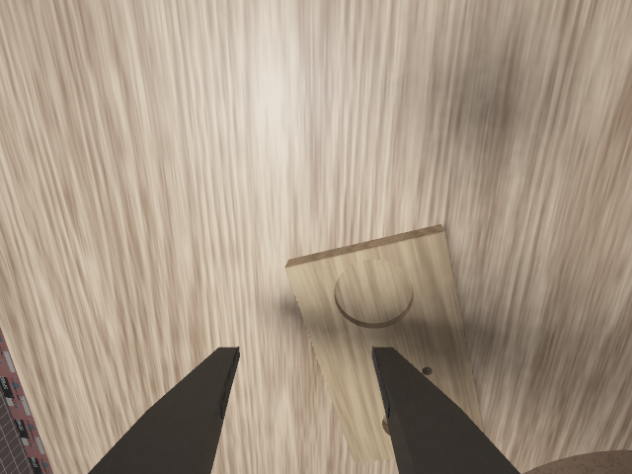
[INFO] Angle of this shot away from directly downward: 22°
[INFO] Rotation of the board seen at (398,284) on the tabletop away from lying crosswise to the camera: 73°
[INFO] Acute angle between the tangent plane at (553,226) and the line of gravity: 90°
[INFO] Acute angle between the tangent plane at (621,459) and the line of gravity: 1°
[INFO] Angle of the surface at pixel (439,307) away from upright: 90°
